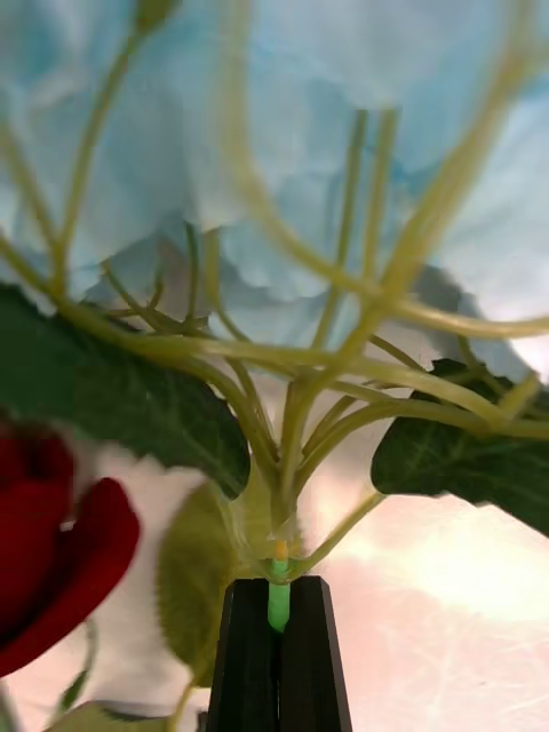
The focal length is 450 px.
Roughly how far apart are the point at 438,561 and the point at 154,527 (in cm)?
7.8

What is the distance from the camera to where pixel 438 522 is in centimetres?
11.4

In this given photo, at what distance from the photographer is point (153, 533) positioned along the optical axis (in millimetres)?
128

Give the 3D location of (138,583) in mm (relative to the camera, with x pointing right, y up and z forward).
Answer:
(-39, -65, 134)

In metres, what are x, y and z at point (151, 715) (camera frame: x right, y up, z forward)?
(-0.038, -0.114, 0.146)

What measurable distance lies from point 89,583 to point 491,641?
0.105 m

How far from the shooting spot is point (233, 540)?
0.123 m

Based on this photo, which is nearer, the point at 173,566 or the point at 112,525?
the point at 112,525

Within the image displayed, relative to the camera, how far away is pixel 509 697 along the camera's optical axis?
0.406 ft

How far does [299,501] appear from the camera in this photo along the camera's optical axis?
0.386 feet

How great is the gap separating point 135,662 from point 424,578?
0.095 metres

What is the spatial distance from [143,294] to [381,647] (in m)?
0.116

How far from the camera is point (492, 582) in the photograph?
0.381 ft

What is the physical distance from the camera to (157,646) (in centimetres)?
13.8

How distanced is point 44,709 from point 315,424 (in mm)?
144

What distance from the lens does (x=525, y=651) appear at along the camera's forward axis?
119 mm

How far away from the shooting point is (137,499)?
0.126 m

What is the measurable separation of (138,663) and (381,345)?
126 mm

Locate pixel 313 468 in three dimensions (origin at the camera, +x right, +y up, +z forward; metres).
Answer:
(0.011, -0.025, 0.111)
